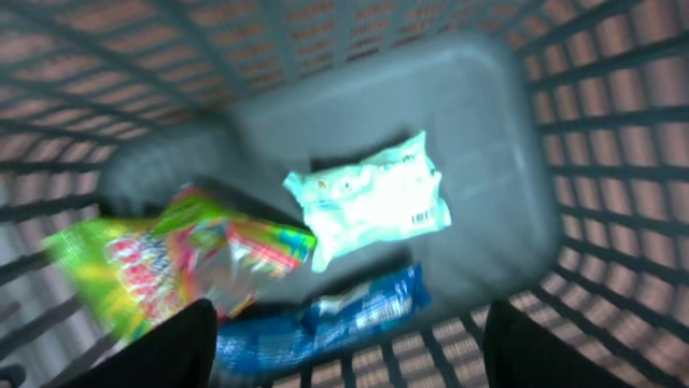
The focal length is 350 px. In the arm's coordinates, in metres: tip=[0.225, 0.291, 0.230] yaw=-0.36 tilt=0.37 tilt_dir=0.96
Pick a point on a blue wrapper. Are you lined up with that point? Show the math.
Blue wrapper: pixel (266, 344)
Spot straight below the gripper: (323, 216)
Gap right in the image ≈ -0.046 m
Gap up in the image ≈ -0.106 m
Image right, in the arm's axes = (cos(yaw), sin(yaw)) = (cos(-0.36), sin(-0.36)) = (0.936, -0.352)
Image up, in the arm's axes = (-sin(yaw), cos(yaw)) = (0.352, 0.936)
Move = gap right × image right + gap up × image up = -0.046 × (0.936, -0.352) + (-0.106) × (0.352, 0.936) = (-0.080, -0.083) m
Target = tip + move = (0.225, 0.291) + (-0.080, -0.083) = (0.145, 0.208) m
Length of the move = √((-0.080)² + (-0.083)²) = 0.115 m
Lined up (within 0.02 m)? 0.115 ≥ 0.02, so no
